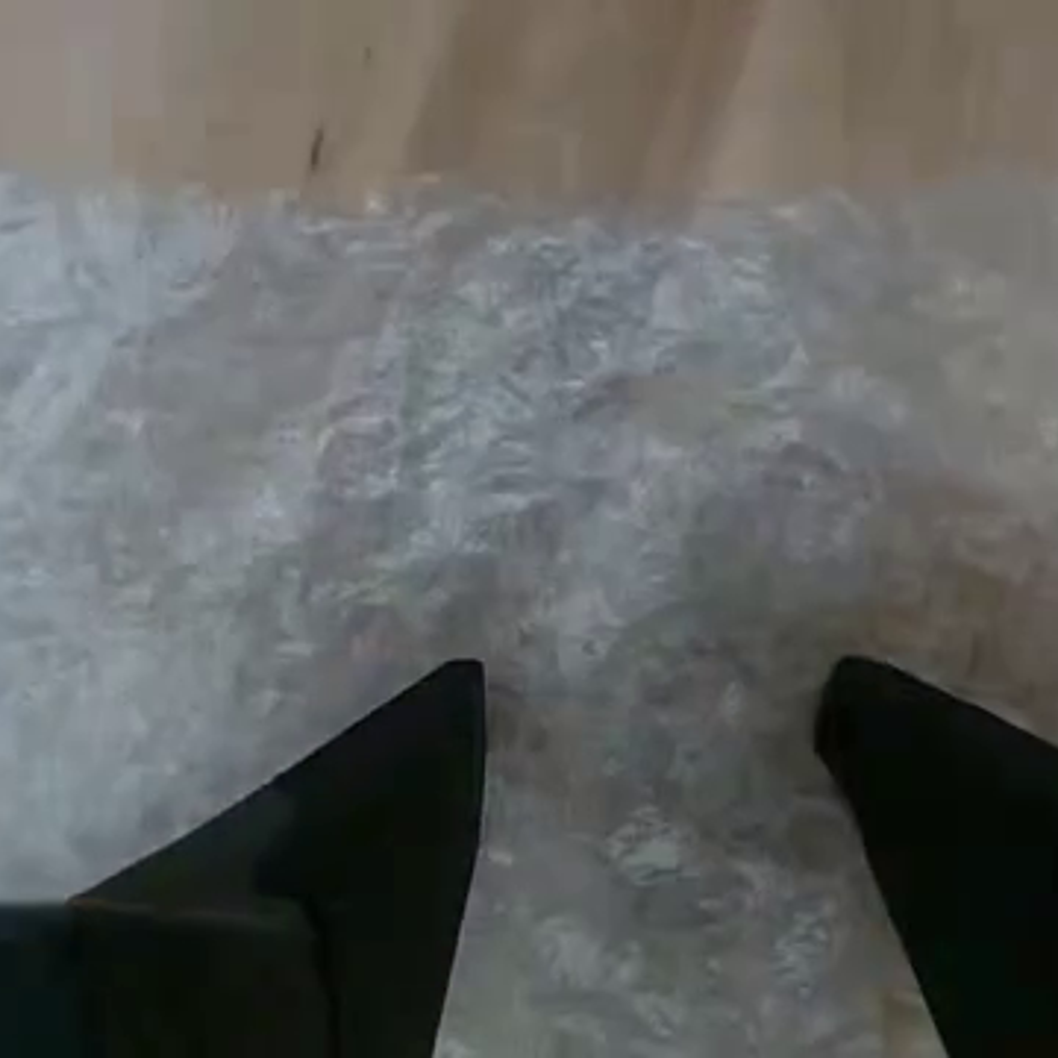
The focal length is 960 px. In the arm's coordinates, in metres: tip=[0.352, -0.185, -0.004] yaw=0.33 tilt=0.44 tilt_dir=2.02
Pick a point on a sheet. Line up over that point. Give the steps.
Sheet: at (583, 445)
Where the gripper would land: (678, 706)
Error right in the image ≈ -0.010 m
Error up in the image ≈ 0.031 m
Image right, in the arm's axes = (cos(yaw), sin(yaw)) = (cos(0.33), sin(0.33)) = (0.946, 0.324)
Image up, in the arm's axes = (-sin(yaw), cos(yaw)) = (-0.324, 0.946)
Move = error right · image right + error up · image up = -0.010 · (0.946, 0.324) + 0.031 · (-0.324, 0.946) = (-0.020, 0.026) m
Target = tip + move = (0.352, -0.185) + (-0.020, 0.026) = (0.332, -0.159) m
Distance to move = √((-0.020)² + 0.026²) = 0.033 m
Already lined up (within 0.02 m)? 0.033 ≥ 0.02, so no
